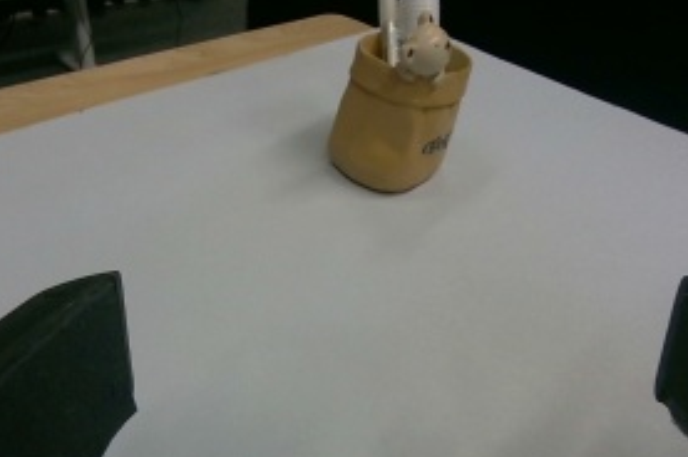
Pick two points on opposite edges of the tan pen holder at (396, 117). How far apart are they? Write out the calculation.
True size: about 6.9 cm
Edges: (344, 96), (451, 129)
Size in pixels = sqrt((451 - 344)^2 + (129 - 96)^2) = 112 px
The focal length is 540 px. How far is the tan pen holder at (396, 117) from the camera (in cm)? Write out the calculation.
Depth = focal length * true size / size in pixels = 540 * 6.9 / 112 = 33.3 cm
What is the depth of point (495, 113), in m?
0.467
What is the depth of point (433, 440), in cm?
21.6
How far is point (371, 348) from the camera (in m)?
0.247
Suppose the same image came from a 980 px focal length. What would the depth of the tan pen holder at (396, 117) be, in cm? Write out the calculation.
Depth = focal length * true size / size in pixels = 980 * 6.9 / 112 = 60.4 cm
